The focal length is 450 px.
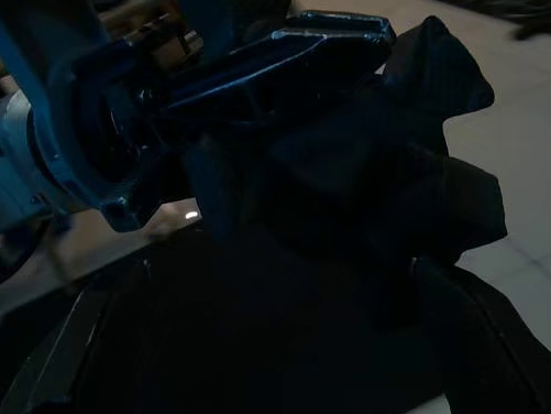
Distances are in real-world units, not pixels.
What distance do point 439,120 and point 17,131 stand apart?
0.148 meters

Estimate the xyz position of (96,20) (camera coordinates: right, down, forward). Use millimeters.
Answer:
(-70, -73, 170)

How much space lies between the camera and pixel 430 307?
0.312ft

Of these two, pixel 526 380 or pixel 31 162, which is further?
pixel 31 162

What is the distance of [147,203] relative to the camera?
16.0 centimetres

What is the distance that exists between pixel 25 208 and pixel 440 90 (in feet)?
0.578

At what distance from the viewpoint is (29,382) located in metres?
0.066

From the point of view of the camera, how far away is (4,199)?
7.61 inches

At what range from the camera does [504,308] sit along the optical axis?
0.266 feet

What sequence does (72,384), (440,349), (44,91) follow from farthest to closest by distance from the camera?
1. (44,91)
2. (440,349)
3. (72,384)

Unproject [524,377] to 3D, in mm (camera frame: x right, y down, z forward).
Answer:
(38, 26, 70)

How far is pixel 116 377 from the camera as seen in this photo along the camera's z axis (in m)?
0.076

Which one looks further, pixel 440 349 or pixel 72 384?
pixel 440 349

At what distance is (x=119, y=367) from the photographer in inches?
3.05

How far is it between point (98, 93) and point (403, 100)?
0.097 metres

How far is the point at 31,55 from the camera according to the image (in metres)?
0.136

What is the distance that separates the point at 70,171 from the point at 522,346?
0.449 ft

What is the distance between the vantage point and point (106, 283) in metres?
0.088

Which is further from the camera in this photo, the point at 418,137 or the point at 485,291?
the point at 418,137

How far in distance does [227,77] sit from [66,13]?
7.8cm

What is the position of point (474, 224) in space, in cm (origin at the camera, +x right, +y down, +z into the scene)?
(4.8, 0.4, 11.1)

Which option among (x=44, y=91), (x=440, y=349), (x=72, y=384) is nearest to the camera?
(x=72, y=384)
